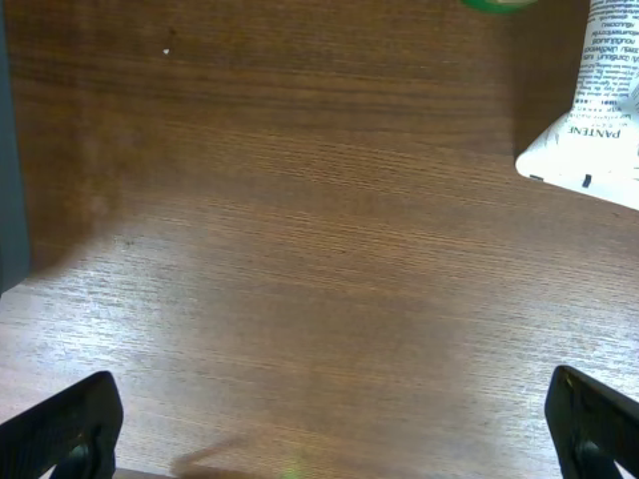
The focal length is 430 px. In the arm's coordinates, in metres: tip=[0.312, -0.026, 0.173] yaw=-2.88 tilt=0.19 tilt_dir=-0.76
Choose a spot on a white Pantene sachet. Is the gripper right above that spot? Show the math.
White Pantene sachet: at (599, 153)
Spot straight below the gripper: (364, 209)
Gap right in the picture: about 0.112 m
Gap up in the picture: about 0.043 m
Picture right, in the arm's axes = (cos(yaw), sin(yaw)) = (cos(-2.88), sin(-2.88)) = (-0.966, -0.259)
Picture up, in the arm's axes = (-sin(yaw), cos(yaw)) = (0.259, -0.966)
Move = gap right * picture right + gap up * picture up = 0.112 * (-0.966, -0.259) + 0.043 * (0.259, -0.966) = (-0.097, -0.071) m
Target = tip + move = (0.312, -0.026) + (-0.097, -0.071) = (0.215, -0.097) m
Distance to move = sqrt((-0.097)^2 + (-0.071)^2) = 0.120 m
Lined up (within 0.02 m)? 0.120 >= 0.02, so no
